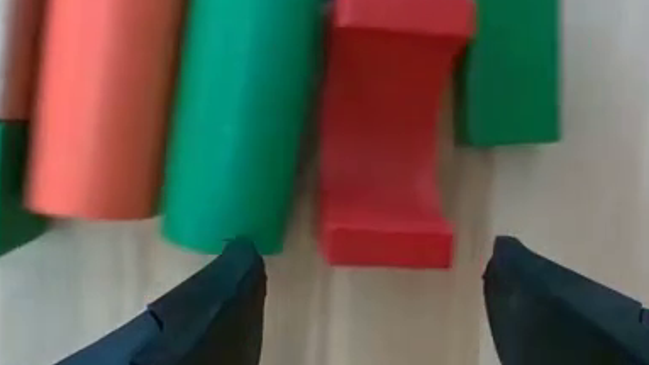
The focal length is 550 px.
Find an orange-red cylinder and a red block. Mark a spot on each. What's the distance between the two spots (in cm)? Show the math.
Orange-red cylinder: at (105, 63), depth ~ 11.0 cm
Red block: at (387, 124), depth ~ 13.2 cm
Offset across the image ~ 6.0 cm
Depth offset = 13.2 - 11.0 = 2.2 cm
Distance = sqrt(offset across the image**2 + depth offset**2) = sqrt(6.0**2 + 2.2**2) = 6.4 cm
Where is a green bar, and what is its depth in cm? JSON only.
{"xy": [509, 5], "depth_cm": 13.4}
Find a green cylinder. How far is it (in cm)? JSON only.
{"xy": [232, 99], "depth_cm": 11.5}
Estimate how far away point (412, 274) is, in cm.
15.1
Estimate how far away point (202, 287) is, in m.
0.081
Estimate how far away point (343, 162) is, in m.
0.133
